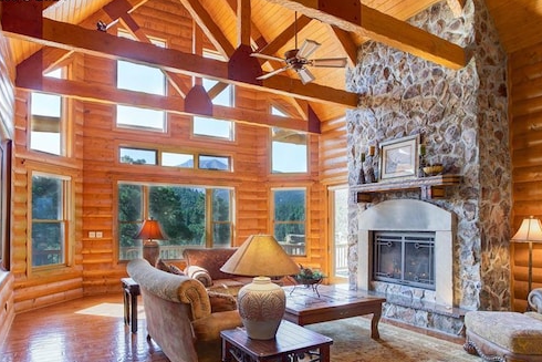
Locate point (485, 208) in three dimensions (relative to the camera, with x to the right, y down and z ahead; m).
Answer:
(2.69, 0.35, 4.77)

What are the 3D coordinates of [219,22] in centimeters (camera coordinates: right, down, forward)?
(-115, -355, 898)

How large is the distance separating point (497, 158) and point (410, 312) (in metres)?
2.36

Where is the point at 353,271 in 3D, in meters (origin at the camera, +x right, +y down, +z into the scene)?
(1.42, 1.57, 6.58)

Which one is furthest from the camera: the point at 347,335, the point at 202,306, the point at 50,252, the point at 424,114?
the point at 50,252

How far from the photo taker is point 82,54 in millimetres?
7479

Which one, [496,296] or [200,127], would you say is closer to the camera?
[496,296]

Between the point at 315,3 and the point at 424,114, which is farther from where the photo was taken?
the point at 424,114

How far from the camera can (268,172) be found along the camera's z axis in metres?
9.09

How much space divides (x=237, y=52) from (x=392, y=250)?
3.79 m

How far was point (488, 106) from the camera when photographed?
16.3ft

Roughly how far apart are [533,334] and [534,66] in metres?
3.54

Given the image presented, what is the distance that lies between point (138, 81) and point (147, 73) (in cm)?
25

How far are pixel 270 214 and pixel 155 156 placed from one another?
111 inches

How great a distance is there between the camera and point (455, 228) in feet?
16.4

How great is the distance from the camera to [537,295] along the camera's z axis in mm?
4022

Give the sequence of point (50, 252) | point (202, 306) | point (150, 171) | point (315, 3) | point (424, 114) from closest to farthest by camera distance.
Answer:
point (202, 306), point (315, 3), point (424, 114), point (50, 252), point (150, 171)

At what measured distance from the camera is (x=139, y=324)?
5.25m

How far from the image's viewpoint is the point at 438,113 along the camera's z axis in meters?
5.35

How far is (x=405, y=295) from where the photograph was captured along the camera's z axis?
18.2 ft

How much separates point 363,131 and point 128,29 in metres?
4.48

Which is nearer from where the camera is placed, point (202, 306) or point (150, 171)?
point (202, 306)

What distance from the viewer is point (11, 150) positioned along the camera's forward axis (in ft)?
16.1
